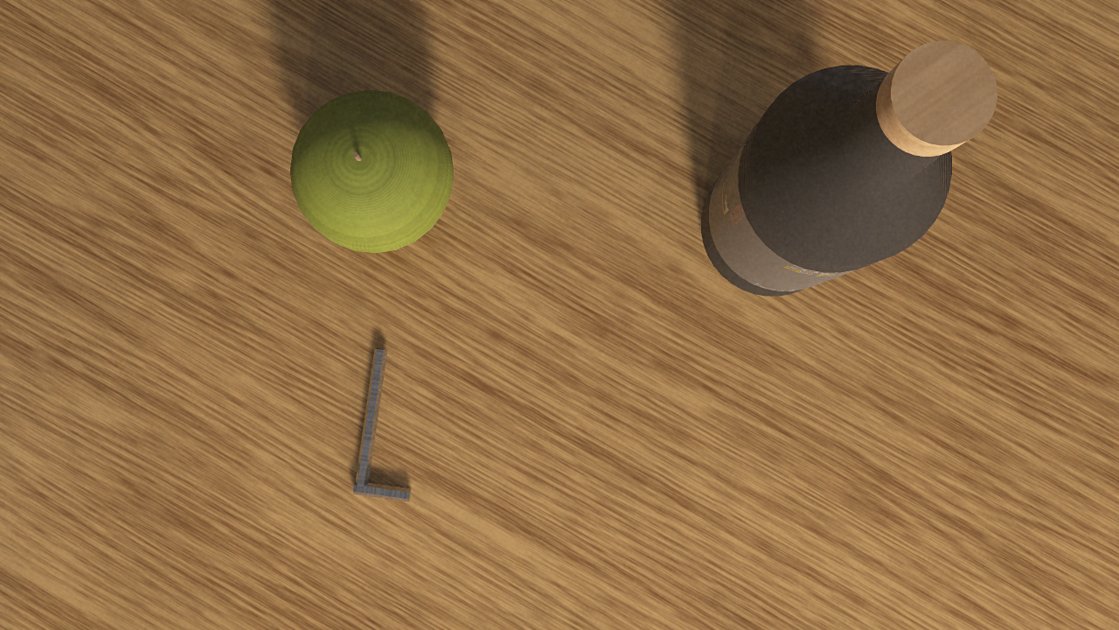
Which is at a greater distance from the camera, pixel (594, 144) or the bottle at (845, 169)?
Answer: pixel (594, 144)
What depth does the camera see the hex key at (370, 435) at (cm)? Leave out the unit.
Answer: 63.1
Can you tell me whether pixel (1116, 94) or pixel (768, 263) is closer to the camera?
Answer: pixel (768, 263)
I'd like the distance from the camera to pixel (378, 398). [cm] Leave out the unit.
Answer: 63.4
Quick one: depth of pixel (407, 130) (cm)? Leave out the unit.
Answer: 57.7
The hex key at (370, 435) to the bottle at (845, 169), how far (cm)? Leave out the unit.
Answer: 32.0
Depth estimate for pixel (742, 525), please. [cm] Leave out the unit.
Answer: 63.2
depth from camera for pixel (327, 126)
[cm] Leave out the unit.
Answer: 57.6
